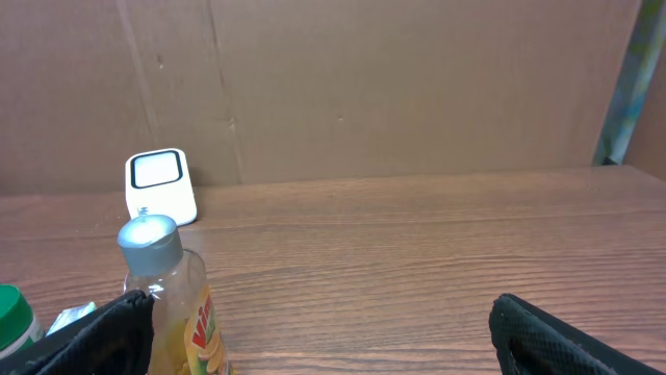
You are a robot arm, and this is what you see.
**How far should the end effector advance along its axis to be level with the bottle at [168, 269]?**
around 3.2in

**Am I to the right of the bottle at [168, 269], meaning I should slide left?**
yes

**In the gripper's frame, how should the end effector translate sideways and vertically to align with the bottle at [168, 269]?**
left: 3.6in, then down: 2.0in

